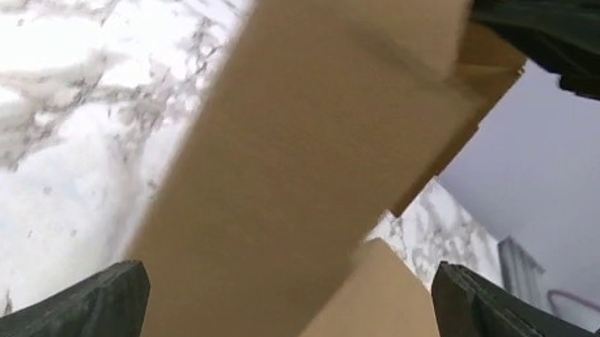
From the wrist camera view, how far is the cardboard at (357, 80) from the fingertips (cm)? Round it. 7 centimetres
